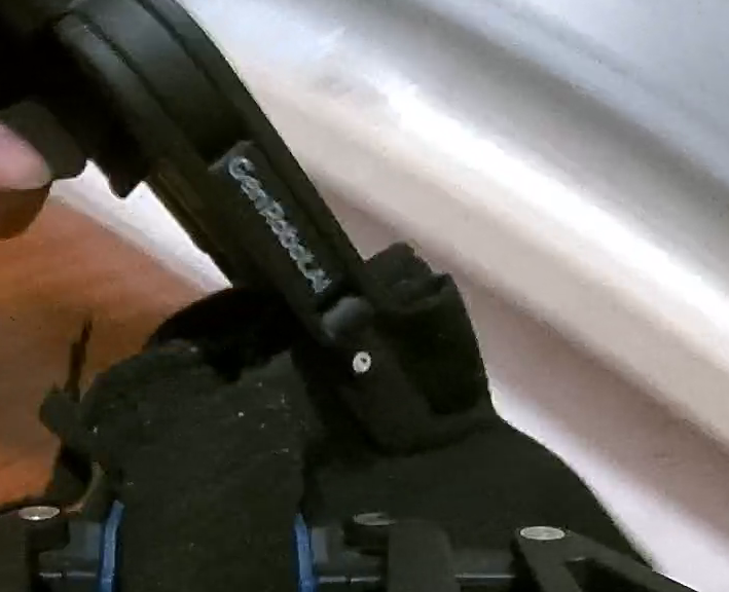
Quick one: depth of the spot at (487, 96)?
Around 16.5 in.
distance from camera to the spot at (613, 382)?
About 13.4 in from the camera.
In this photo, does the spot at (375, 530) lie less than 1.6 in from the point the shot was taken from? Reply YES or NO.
NO
